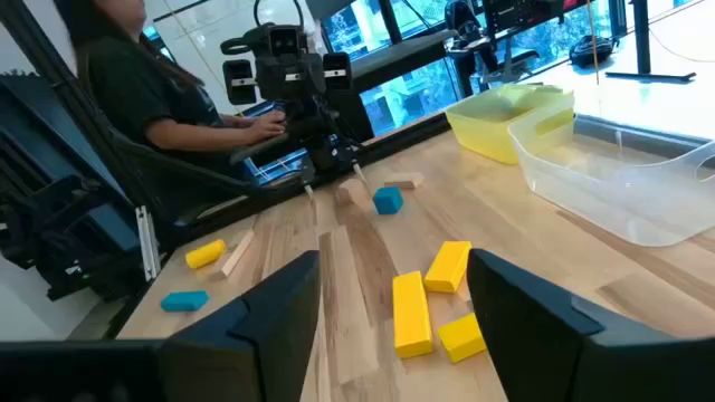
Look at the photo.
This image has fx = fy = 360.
The nearer to the camera, of the surface at 80,104 and the surface at 444,96, is the surface at 80,104.
Of the pair the surface at 515,305 and the surface at 684,190, the one farther out is the surface at 684,190.
The surface at 472,17 lies at roughly 2.779 m from the camera.
The z-distance from the camera to the surface at 444,221 is 0.455 m.
The surface at 515,305 and the surface at 472,17 sit about 3.166 m from each other.
